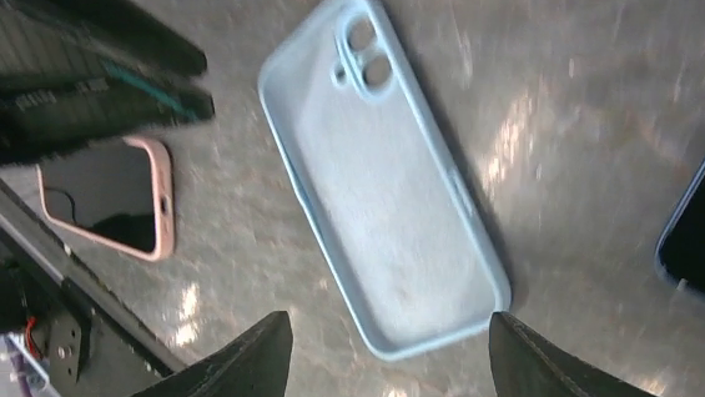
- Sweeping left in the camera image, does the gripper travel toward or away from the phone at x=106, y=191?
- Toward
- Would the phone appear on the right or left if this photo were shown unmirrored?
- Left
